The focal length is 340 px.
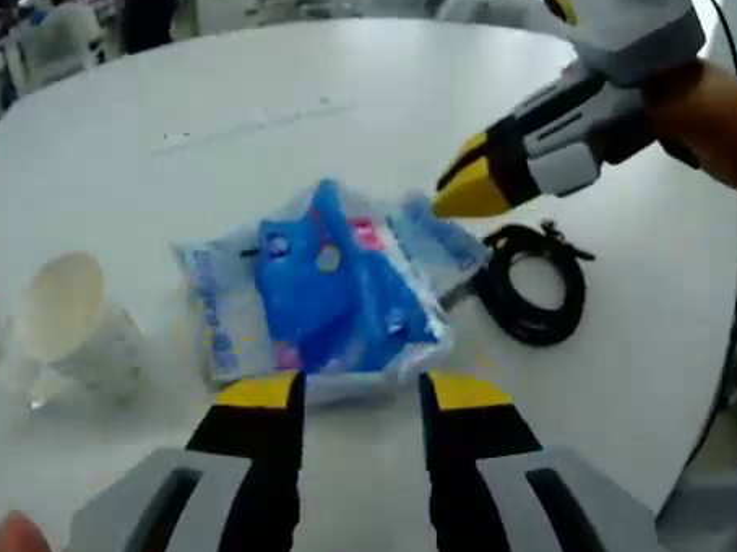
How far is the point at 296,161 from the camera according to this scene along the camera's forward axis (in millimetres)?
342

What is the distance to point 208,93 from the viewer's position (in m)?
0.442

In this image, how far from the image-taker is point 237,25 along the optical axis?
7.238ft

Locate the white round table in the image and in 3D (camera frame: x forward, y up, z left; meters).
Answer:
[232, 124], at (0.383, 0.188, 0.173)

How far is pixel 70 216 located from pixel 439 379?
37.9 centimetres

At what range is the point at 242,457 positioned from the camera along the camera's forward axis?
70 mm

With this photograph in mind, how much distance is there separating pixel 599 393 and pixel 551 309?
0.274 feet

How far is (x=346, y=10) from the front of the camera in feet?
6.535

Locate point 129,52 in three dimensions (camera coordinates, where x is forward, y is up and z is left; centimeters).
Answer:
(165.4, 155.0, 176.1)

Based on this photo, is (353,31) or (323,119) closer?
(323,119)

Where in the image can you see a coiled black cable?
[533, 286]

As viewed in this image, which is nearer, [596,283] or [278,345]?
[278,345]

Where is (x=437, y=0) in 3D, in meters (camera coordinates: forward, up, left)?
(1.824, 1.908, -0.513)

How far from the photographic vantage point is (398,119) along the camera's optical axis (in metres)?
0.421

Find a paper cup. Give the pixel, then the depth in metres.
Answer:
(78, 319), 0.129 metres

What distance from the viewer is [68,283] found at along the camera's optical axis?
0.140 metres

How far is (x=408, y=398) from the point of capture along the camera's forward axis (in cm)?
20.6

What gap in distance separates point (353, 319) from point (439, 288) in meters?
0.081

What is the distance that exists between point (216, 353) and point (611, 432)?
0.279 metres

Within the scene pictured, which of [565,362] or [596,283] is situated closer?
[565,362]
